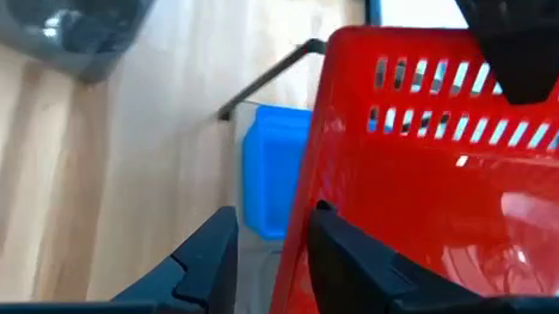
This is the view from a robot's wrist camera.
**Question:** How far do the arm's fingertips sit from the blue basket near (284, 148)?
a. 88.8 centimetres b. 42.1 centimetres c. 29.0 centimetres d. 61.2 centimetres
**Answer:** c.

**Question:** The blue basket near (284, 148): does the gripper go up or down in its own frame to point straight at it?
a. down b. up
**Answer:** a.

